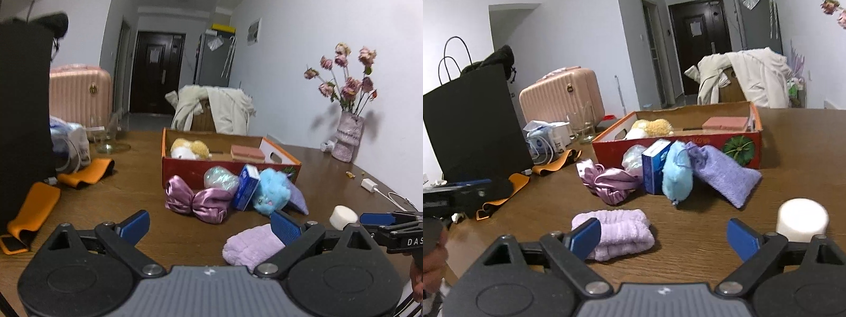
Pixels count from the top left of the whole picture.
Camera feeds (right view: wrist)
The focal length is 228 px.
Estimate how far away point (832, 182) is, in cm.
29.7
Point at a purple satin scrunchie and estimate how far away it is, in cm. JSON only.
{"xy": [606, 181], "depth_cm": 36.0}
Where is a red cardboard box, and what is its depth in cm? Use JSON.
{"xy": [710, 141], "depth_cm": 37.5}
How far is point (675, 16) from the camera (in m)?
4.066
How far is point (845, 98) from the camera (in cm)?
92.4
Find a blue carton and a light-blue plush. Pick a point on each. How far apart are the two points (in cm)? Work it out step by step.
Blue carton: at (653, 168), depth ≈ 34.5 cm
Light-blue plush: at (678, 175), depth ≈ 29.0 cm
Difference in the image plane ≈ 3.6 cm
Depth difference = 34.5 - 29.0 = 5.5 cm
Distance = √(difference in the image plane² + depth difference²) = √(3.6² + 5.5²) = 6.6 cm
